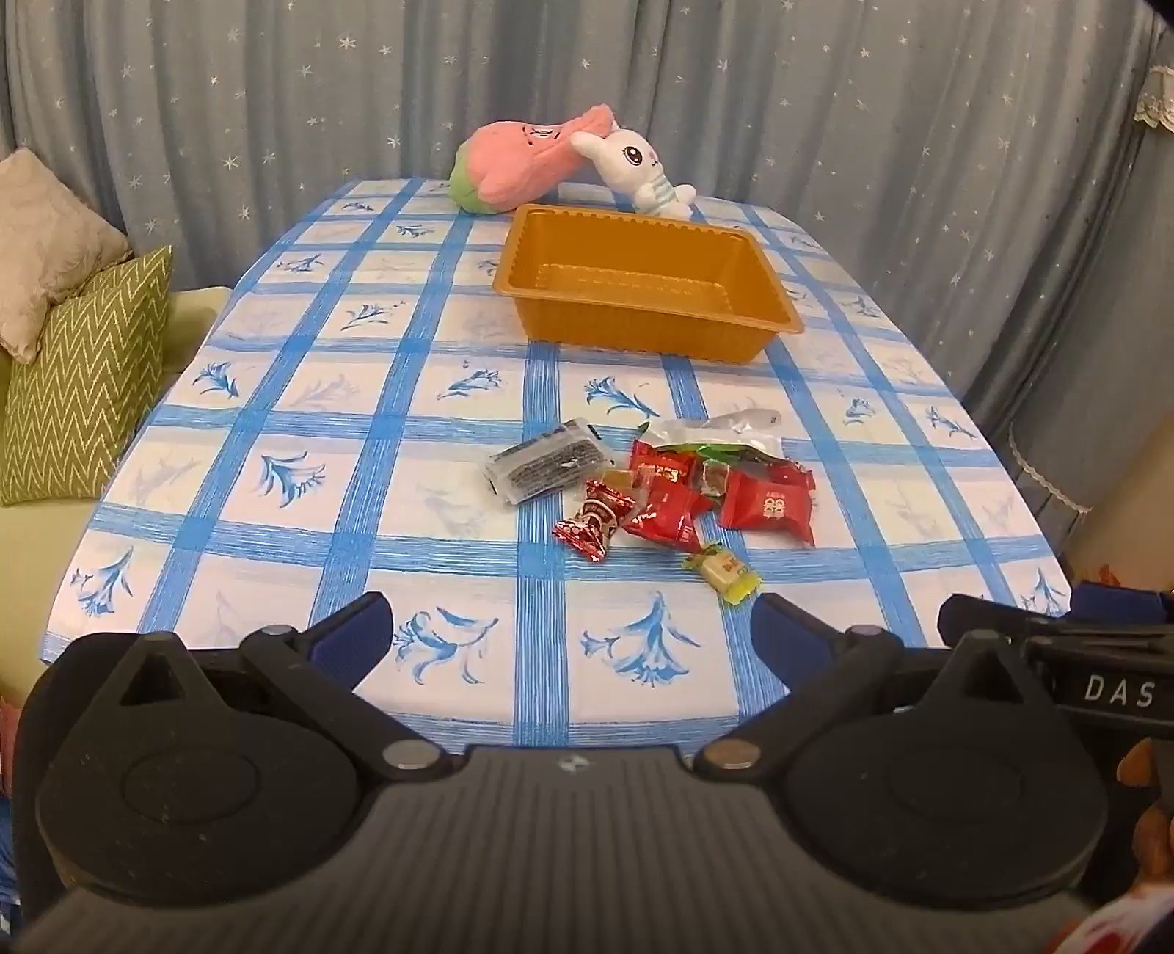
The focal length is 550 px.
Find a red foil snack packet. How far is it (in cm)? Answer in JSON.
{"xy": [756, 505], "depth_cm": 34.6}
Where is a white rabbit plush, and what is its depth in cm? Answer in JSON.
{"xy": [625, 160], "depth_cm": 62.9}
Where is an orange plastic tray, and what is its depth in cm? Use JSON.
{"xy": [588, 276], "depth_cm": 58.1}
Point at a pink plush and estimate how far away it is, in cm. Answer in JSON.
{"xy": [507, 164], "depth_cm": 62.9}
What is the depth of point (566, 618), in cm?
29.5
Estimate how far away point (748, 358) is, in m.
0.49
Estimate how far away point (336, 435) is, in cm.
37.8
